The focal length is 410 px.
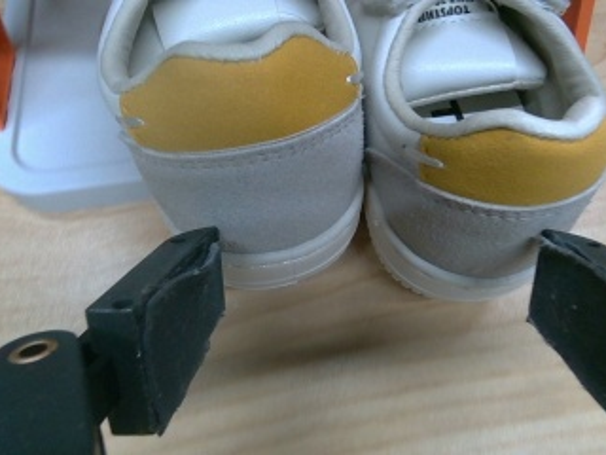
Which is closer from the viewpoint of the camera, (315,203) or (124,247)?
(315,203)

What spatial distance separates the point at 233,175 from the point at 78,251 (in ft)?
0.274

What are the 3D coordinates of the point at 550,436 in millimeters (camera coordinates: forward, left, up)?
(122, -78, -66)

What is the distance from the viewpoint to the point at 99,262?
0.146m

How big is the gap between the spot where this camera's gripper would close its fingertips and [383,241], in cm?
0.4

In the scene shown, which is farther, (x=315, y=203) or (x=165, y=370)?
(x=315, y=203)

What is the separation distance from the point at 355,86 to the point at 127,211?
4.15 inches

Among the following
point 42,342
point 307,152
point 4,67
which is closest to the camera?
point 42,342

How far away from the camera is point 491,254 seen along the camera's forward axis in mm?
91

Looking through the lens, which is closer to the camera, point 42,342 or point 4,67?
point 42,342

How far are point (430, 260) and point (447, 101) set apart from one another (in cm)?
4.4

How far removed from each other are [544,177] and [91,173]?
0.142 m

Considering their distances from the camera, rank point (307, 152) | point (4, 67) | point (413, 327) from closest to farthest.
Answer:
point (307, 152) → point (413, 327) → point (4, 67)

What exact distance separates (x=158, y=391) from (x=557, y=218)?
85 mm

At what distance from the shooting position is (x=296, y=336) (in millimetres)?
135

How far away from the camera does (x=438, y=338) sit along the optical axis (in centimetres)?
13.5

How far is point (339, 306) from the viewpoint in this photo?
140mm

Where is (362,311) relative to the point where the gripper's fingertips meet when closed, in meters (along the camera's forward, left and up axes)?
(0.028, -0.001, -0.022)

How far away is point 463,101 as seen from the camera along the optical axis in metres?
0.095

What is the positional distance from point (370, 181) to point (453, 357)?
7.0 cm

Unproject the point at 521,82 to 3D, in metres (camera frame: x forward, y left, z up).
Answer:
(0.088, -0.049, 0.032)

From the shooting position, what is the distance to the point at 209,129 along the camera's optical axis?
0.089 meters

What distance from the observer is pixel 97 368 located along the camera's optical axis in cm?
6.4

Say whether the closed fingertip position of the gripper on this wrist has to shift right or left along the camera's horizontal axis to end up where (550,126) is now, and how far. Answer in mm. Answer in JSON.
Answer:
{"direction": "right", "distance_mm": 28}

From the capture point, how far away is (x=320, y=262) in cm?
10.7

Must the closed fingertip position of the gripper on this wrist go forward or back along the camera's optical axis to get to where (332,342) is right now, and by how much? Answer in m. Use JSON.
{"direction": "forward", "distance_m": 0.023}

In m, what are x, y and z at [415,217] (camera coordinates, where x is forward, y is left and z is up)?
(0.108, -0.030, 0.003)
